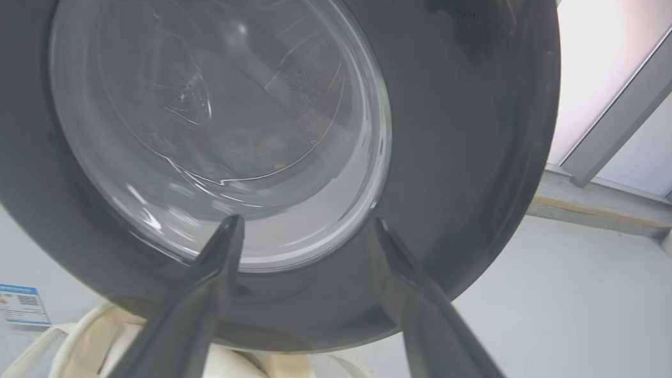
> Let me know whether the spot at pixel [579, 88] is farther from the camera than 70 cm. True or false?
true
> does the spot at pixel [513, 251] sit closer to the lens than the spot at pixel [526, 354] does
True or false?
false
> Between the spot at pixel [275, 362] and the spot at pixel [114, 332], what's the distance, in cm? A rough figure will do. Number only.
25
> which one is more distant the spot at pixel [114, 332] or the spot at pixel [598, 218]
spot at pixel [598, 218]
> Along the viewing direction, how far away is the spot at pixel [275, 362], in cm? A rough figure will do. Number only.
47
